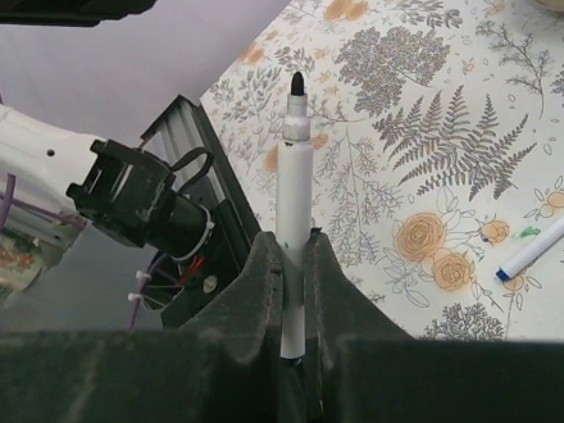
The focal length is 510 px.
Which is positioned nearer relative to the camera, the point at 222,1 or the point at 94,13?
the point at 94,13

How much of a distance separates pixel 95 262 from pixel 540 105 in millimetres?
604

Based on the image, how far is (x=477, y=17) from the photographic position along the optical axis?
0.440 m

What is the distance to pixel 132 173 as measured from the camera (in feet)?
1.537

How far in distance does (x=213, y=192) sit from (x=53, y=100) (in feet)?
1.039

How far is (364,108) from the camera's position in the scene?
48.6 centimetres

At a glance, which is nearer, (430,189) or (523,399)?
(523,399)

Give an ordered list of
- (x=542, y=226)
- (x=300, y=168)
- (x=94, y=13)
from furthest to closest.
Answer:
(x=542, y=226)
(x=94, y=13)
(x=300, y=168)

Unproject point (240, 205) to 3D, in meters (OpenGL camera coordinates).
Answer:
(-0.045, 0.007, -0.548)

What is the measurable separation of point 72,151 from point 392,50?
32.3 centimetres

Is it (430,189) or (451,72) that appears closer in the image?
(430,189)

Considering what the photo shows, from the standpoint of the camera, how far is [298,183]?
0.125m

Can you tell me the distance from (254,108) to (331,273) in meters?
0.541

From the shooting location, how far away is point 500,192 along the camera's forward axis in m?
0.345

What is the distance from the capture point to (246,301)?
0.309 ft

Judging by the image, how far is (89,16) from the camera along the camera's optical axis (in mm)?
155

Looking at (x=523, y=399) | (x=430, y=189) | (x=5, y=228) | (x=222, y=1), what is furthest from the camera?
(x=5, y=228)

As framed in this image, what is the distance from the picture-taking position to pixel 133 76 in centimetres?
74.5

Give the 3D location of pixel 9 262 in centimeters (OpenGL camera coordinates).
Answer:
(-43.0, -7.9, -81.4)

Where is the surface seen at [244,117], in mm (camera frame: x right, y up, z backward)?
(-48, 120, -636)

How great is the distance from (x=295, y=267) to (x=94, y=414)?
0.313ft

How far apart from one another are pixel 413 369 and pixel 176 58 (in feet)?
2.533

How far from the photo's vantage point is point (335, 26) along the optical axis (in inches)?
23.43
